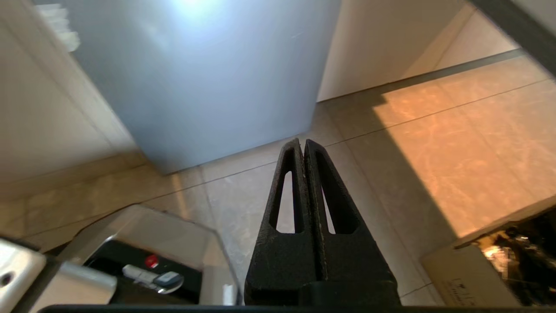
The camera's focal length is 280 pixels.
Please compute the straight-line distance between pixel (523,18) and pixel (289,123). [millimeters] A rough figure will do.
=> about 794 mm
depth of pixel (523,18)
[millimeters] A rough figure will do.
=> about 294 mm
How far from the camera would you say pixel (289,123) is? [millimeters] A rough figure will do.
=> about 1056 mm
